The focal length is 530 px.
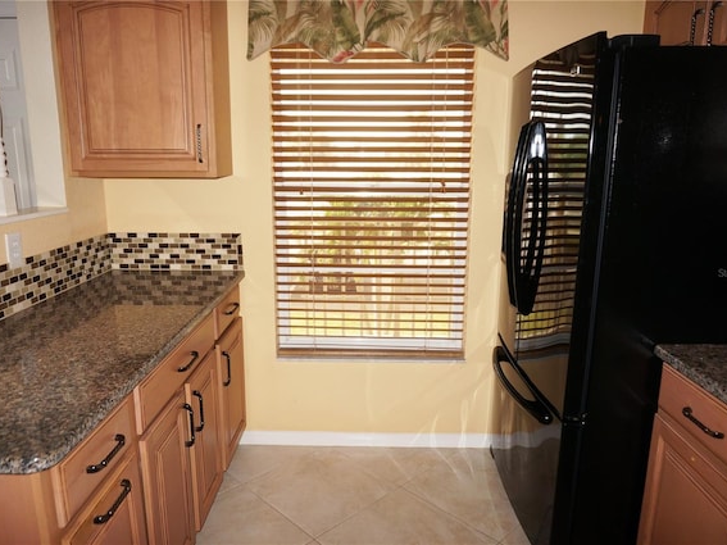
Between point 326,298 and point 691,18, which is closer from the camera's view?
point 691,18

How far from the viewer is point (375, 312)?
2585 millimetres

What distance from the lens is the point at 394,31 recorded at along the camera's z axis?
7.21ft

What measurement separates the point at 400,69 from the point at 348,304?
43.4 inches

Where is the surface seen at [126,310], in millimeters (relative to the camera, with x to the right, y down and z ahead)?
(-819, 133, 1808)

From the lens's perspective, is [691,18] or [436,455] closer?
[691,18]

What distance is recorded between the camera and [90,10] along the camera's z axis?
6.45ft

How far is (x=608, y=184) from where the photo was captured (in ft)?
5.04

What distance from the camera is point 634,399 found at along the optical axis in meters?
1.66

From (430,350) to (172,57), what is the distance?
172 centimetres

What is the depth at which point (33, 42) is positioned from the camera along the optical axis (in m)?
2.00

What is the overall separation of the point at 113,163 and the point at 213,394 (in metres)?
0.99

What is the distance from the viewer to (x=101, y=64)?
6.58ft

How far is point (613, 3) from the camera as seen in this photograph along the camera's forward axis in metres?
2.26

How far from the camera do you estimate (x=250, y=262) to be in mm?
2528

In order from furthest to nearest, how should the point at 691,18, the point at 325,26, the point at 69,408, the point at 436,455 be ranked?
1. the point at 436,455
2. the point at 325,26
3. the point at 691,18
4. the point at 69,408

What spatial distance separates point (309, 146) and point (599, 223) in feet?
4.38

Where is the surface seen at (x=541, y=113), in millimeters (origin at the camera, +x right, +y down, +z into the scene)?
(599, -534, 1788)

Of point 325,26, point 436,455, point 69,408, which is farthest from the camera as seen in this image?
point 436,455

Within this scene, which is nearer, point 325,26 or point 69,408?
point 69,408

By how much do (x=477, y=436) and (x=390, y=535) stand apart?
789mm

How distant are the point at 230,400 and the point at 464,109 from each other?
1659 millimetres

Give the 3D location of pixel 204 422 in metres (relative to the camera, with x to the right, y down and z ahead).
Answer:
(-0.58, 0.55, 1.93)
